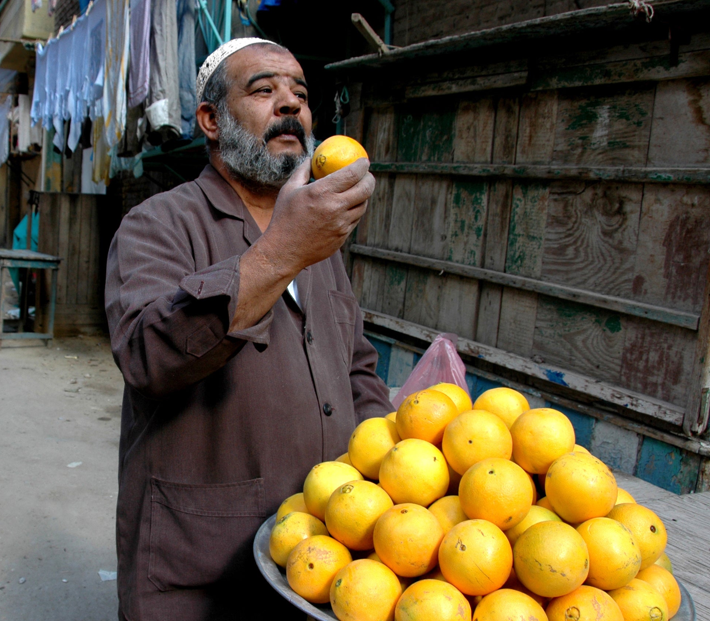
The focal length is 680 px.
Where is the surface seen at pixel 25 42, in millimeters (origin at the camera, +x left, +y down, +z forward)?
(5496, -4472, 11321)

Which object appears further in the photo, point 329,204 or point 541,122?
point 541,122

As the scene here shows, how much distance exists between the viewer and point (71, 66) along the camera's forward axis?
791cm

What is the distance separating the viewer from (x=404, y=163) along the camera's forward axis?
489 cm

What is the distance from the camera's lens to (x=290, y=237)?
130cm

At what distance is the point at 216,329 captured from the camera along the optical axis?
127 cm

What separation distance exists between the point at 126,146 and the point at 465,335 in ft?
12.9

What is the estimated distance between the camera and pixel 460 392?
1599 mm

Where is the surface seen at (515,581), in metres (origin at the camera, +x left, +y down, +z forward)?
(-0.28, 0.47, 1.16)

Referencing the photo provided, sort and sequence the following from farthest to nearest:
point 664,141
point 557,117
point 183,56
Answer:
point 183,56 → point 557,117 → point 664,141

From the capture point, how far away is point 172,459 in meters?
1.59

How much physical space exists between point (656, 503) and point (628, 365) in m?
1.31

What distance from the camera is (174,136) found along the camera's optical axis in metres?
5.88

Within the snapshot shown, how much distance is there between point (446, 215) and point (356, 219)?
3.34 m

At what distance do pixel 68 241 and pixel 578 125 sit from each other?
25.0 feet

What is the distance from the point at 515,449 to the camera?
133cm

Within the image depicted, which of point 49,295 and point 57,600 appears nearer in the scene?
point 57,600

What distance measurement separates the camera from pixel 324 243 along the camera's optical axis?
132 centimetres

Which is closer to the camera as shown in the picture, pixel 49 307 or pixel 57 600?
pixel 57 600

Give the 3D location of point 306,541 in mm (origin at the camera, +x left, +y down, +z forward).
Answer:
(87, 411, 1198)

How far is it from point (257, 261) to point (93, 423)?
209 inches

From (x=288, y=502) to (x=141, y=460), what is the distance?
16.3 inches

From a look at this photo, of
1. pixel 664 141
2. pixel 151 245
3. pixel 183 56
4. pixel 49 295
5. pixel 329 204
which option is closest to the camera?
pixel 329 204
